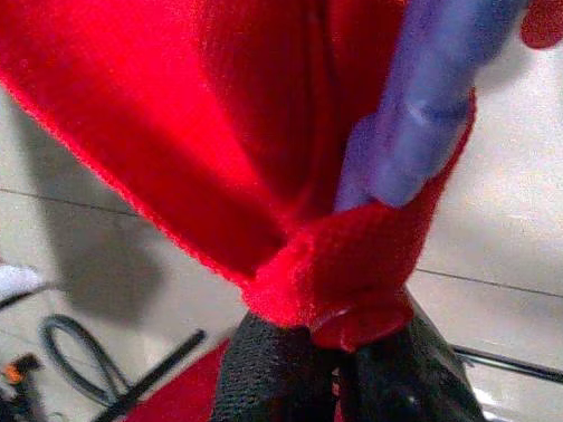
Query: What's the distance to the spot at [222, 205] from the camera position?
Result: About 70 millimeters.
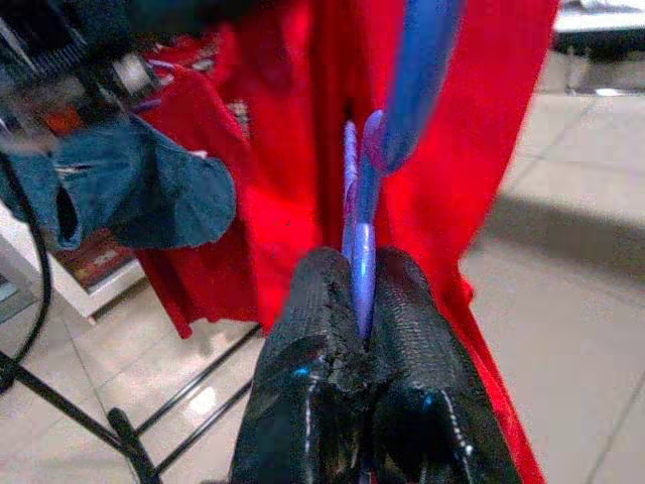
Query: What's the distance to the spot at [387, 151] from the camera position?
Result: About 64 millimeters.
